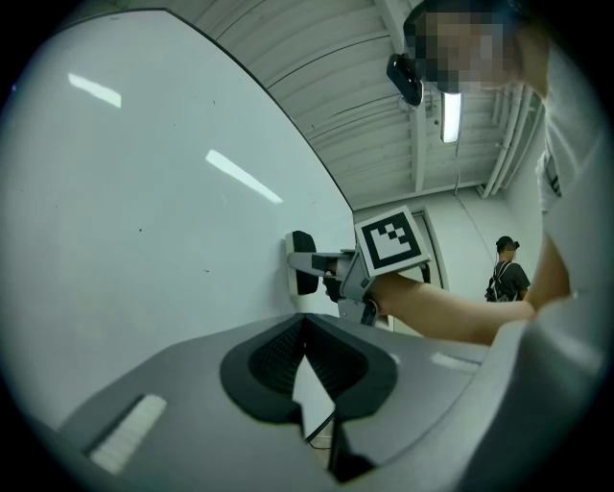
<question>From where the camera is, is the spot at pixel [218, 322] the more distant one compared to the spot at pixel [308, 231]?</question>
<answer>no</answer>
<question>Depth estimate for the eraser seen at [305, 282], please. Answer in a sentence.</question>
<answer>The range from the camera to the eraser seen at [305, 282] is 23.9cm.</answer>
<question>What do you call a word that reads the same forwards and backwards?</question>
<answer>It is called a palindrome.</answer>
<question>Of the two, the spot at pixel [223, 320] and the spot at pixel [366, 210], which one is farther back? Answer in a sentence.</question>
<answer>Between the spot at pixel [366, 210] and the spot at pixel [223, 320], the one that lies farther from the camera is the spot at pixel [366, 210].</answer>
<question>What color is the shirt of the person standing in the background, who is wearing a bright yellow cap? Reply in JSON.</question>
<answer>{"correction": "The cap is dark, not bright yellow.", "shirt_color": "dark"}</answer>
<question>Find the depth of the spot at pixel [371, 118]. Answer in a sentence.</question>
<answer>Along the camera's viewing axis, the spot at pixel [371, 118] is 108.7cm out.</answer>
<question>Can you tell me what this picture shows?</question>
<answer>A fisheye view past a gripper's dark jaws shows someone using a hand-held device with a square black-and-white marker to hold an eraser against a large whiteboard, with another person in the background.</answer>
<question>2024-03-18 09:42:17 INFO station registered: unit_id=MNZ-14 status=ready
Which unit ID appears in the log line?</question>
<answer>The unit ID is MNZ-14.</answer>
